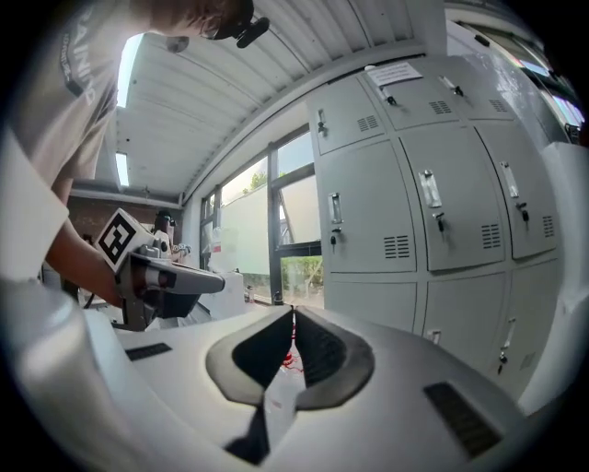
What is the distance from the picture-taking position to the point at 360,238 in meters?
0.402

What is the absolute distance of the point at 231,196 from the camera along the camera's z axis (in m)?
2.410

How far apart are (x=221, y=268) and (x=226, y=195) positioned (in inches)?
71.07

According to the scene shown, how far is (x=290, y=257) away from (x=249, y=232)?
790 mm

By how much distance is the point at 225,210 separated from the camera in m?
2.484

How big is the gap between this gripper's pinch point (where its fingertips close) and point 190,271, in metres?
0.139

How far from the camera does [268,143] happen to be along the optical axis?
1.778m

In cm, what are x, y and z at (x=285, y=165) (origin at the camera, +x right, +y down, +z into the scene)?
(-12.5, -91.2, 168.0)

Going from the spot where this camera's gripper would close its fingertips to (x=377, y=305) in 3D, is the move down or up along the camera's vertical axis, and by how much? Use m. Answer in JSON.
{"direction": "down", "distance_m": 0.153}

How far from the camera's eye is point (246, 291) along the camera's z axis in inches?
67.99

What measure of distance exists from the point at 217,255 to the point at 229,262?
13.8 centimetres

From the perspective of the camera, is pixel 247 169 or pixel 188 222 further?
pixel 188 222

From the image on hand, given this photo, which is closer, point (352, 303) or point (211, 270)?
point (352, 303)

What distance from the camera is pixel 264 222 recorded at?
1.782m

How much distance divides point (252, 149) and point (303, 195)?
119.9 cm

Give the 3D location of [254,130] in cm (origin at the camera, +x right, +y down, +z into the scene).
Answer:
(-56.0, -144.2, 159.2)

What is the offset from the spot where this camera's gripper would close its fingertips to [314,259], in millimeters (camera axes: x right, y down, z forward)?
(195, 181, 1258)

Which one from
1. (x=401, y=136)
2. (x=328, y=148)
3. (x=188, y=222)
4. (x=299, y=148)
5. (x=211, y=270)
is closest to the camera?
(x=401, y=136)

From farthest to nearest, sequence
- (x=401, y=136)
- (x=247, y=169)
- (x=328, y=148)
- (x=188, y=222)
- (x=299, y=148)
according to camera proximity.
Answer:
(x=188, y=222) > (x=247, y=169) > (x=299, y=148) > (x=328, y=148) > (x=401, y=136)

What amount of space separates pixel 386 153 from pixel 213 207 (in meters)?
3.306

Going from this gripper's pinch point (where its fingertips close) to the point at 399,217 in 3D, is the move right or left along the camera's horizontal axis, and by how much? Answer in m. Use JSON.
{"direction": "right", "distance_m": 0.303}

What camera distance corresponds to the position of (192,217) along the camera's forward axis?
3020mm

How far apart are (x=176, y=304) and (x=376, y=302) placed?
0.477 m

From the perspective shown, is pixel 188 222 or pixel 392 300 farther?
pixel 188 222

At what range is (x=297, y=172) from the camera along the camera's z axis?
4.853 feet

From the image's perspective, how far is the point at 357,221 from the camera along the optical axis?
410 mm

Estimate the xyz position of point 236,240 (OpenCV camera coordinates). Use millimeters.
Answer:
(-622, 44, 1412)
